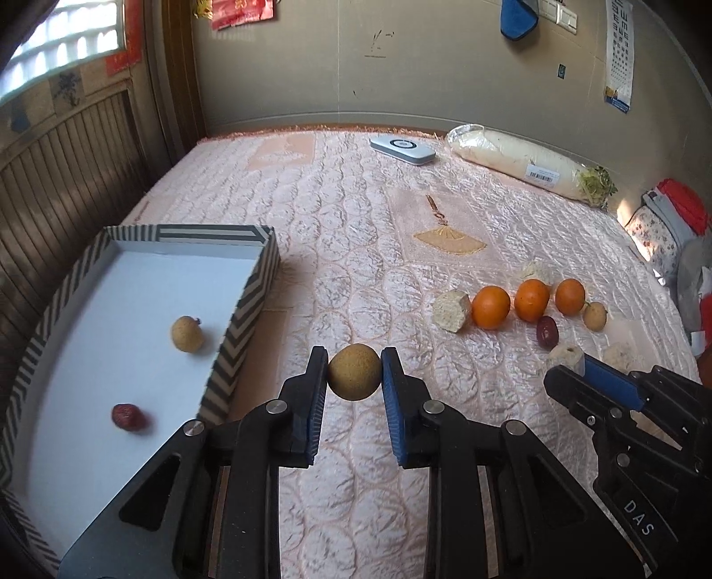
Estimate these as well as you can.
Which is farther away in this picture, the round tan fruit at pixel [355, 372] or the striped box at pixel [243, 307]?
striped box

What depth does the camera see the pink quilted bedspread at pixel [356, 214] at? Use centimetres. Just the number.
27.5

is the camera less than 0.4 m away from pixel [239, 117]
No

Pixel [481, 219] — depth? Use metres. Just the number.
0.284

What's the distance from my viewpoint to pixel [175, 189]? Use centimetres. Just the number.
32.8

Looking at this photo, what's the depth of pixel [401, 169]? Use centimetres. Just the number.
35.5

